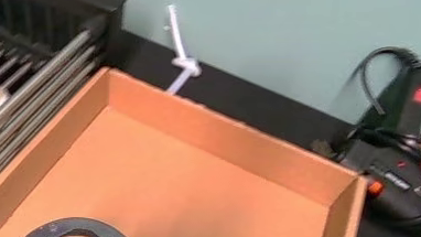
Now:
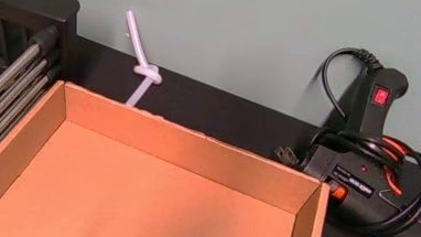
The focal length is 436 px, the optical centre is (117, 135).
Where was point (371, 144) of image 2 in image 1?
[409, 141]
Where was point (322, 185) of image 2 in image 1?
[358, 179]
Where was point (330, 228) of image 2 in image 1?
[365, 221]
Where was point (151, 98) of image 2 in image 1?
[189, 89]
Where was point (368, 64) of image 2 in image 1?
[409, 63]
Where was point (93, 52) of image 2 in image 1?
[132, 43]
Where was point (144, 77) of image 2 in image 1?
[183, 70]
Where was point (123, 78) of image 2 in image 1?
[162, 70]
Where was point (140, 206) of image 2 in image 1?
[178, 191]
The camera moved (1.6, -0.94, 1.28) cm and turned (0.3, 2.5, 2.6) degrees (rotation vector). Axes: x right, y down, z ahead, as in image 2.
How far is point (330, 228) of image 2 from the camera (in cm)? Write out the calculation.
Match in image 1: (365, 221)
Lens distortion: small
Without the rotation = (365, 221) rotated by (-0.3, -2.5, -2.6) degrees = (344, 211)
Disparity in y = 211 - 228 = -17 px
Pixels from centre = 211 - 135 = 76 px
Depth = (focal length * move down - pixels from centre * move ahead) / disparity = (436 * (-0.94) - 76 * 1.28) / (-17) = (-409.84 - 97.28) / (-17) = -507.12 / (-17) = 29.8 cm
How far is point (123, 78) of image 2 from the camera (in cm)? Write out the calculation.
Match in image 1: (162, 70)
Lens distortion: small
Without the rotation = (162, 70) rotated by (-0.3, -2.5, -2.6) degrees = (140, 71)
Disparity in x = 140 - 123 = 17 px
Pixels from centre = 140 - 117 = 23 px
Depth = (focal length * move right - pixels from centre * move ahead) / disparity = (436 * 1.6 - 23 * 1.28) / 17 = (697.6 - 29.44) / 17 = 668.16 / 17 = 39.3 cm
